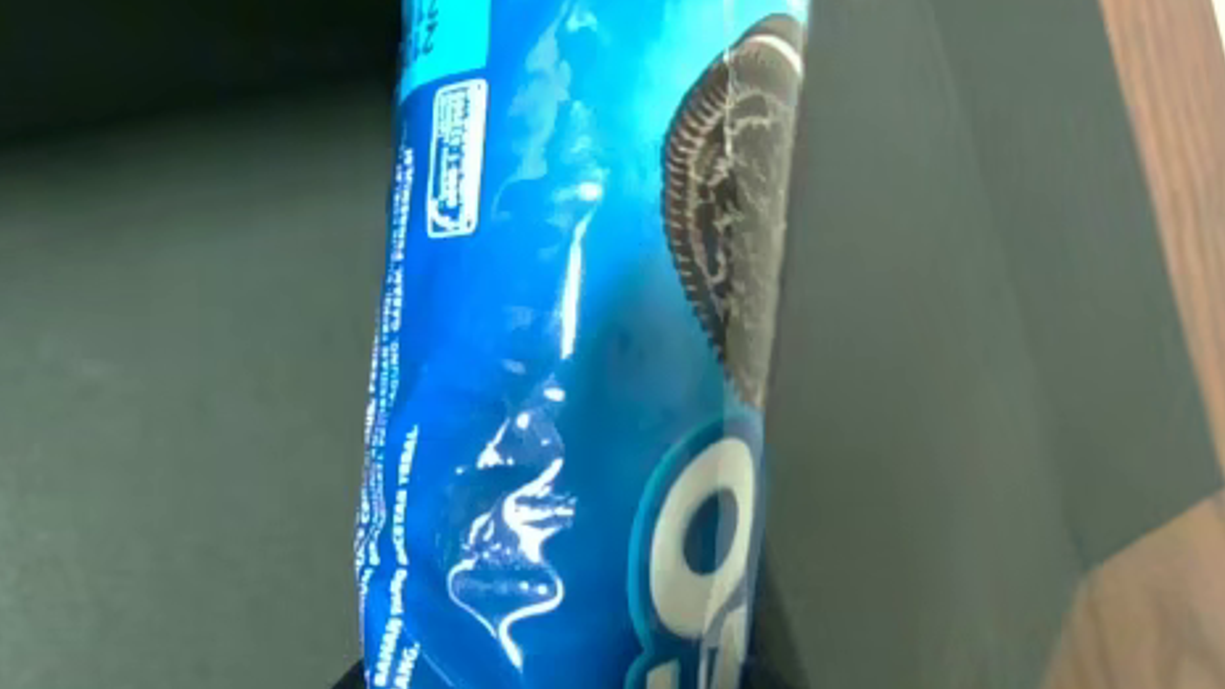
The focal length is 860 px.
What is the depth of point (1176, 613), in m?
0.290
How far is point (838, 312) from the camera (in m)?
0.241
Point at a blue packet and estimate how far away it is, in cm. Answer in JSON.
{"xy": [563, 481], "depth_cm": 7.1}
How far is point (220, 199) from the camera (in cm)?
18.2
